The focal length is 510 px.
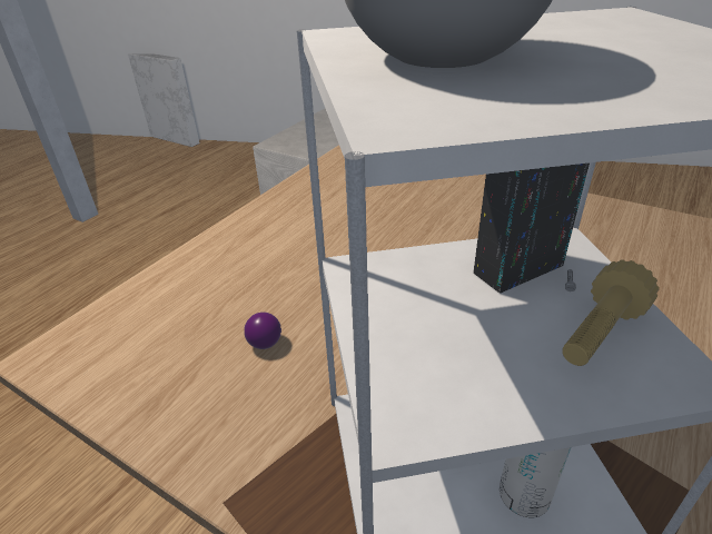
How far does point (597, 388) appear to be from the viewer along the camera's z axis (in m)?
0.38

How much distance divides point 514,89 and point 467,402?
221 millimetres

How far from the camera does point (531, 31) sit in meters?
0.37

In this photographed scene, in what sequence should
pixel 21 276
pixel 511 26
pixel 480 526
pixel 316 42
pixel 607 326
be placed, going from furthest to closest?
pixel 21 276
pixel 480 526
pixel 607 326
pixel 316 42
pixel 511 26

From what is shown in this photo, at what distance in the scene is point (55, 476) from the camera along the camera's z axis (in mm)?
1454

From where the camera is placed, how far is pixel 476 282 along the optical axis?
488 mm

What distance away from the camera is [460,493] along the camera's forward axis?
1.789 ft

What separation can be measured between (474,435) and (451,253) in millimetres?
223

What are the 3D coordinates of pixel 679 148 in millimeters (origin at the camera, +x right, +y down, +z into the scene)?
(144, -53, 226)

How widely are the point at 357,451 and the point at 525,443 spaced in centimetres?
28.9

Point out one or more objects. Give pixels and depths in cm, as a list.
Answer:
- ball (263, 330): 72.0 cm
- bolt (620, 295): 41.3 cm

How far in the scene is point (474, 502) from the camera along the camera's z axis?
53.7 cm

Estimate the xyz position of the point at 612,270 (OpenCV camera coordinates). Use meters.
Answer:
(0.214, 0.003, 0.422)

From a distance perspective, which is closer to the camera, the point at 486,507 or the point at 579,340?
the point at 579,340

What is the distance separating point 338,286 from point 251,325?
0.909 feet

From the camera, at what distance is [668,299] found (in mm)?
814

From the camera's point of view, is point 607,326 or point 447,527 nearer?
point 607,326

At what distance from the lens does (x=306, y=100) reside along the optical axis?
16.88 inches
